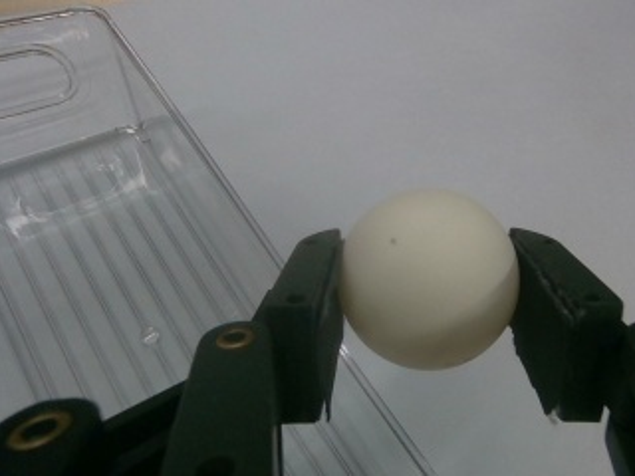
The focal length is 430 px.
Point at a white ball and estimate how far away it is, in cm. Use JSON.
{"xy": [431, 278], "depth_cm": 7.7}
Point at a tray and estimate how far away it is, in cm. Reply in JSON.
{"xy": [118, 254], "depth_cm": 21.2}
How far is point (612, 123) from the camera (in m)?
0.354
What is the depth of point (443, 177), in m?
0.285
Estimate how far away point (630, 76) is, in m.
0.394
